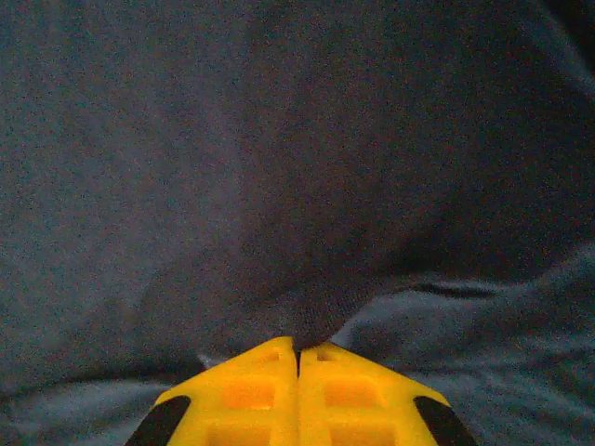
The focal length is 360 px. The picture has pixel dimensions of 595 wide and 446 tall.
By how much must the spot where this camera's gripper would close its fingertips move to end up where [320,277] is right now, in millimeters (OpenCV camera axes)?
(8, -11, 61)

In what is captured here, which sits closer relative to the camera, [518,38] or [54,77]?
[518,38]

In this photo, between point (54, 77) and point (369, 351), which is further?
point (54, 77)

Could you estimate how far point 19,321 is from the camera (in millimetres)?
239

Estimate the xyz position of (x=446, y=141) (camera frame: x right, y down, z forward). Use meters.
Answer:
(0.050, -0.027, 0.124)

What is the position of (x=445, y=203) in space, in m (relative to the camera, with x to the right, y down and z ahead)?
(0.051, -0.006, 0.129)

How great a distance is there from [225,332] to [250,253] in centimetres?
4.7

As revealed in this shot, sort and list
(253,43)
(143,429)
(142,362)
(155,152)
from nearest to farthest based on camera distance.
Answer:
(143,429) < (253,43) < (155,152) < (142,362)

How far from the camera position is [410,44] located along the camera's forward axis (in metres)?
0.121

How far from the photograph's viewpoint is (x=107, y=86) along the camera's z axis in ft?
0.548

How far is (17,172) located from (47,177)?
0.024m

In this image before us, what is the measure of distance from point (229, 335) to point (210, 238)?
48 millimetres

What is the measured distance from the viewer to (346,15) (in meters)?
0.125

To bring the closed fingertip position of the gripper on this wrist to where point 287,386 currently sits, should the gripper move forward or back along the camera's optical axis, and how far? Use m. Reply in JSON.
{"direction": "back", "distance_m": 0.026}

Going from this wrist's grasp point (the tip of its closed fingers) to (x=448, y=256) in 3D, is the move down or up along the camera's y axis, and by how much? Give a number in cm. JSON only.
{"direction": "up", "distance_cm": 2.2}

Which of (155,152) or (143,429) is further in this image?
(155,152)

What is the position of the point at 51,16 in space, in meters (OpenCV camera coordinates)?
(-0.116, -0.095, 0.168)

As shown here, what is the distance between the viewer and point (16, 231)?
0.711 ft

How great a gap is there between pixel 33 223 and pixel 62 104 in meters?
0.077

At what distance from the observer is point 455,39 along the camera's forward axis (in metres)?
0.116

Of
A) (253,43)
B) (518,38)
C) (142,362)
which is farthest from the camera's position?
(142,362)

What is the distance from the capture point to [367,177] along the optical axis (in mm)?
136

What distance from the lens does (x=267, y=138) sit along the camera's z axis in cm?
14.7

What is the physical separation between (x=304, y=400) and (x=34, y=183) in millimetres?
210

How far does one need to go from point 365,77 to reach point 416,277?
7.6 centimetres

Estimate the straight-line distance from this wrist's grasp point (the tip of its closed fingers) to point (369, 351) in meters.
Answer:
0.063

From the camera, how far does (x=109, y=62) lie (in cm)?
16.3
